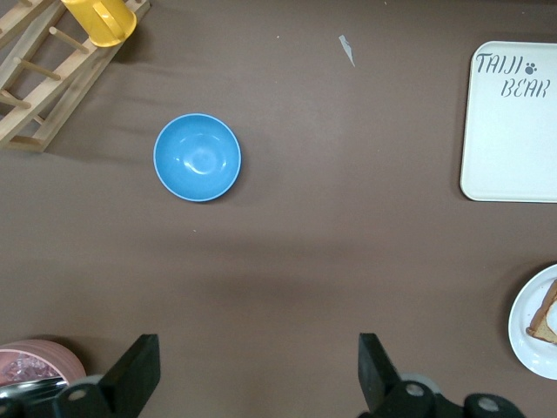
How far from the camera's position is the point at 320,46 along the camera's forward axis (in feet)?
1.80

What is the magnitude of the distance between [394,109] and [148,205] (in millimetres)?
448

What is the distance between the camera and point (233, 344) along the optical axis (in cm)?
60.9

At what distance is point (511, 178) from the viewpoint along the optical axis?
1.917 ft

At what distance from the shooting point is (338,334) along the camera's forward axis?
2.006ft

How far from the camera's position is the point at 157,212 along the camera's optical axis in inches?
22.67

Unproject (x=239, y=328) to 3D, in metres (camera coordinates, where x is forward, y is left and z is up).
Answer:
(0.605, 0.075, -0.208)

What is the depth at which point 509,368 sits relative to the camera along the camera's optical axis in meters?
0.63

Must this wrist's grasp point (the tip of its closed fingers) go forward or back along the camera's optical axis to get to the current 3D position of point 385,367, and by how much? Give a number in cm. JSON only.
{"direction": "back", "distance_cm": 4.7}

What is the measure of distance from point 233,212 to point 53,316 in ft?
1.22

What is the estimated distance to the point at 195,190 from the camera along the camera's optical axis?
0.55 metres

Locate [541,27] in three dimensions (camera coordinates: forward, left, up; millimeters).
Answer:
(556, -431, 307)

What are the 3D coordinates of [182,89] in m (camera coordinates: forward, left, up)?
(0.552, 0.163, 0.203)

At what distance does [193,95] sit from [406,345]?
1.900 feet

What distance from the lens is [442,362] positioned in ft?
2.05

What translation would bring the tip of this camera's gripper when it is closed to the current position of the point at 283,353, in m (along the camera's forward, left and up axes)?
(0.449, -0.014, -0.195)

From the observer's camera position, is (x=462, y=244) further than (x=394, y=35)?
Yes

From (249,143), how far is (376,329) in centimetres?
40.3

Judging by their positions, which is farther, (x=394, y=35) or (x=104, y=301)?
(x=104, y=301)

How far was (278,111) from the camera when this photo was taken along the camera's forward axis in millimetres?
561

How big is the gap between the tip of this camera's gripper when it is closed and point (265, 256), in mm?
426

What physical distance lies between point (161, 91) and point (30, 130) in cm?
22.5

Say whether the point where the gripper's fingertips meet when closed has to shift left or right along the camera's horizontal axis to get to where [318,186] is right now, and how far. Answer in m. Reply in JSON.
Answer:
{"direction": "right", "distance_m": 0.075}

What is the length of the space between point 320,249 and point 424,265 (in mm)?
189
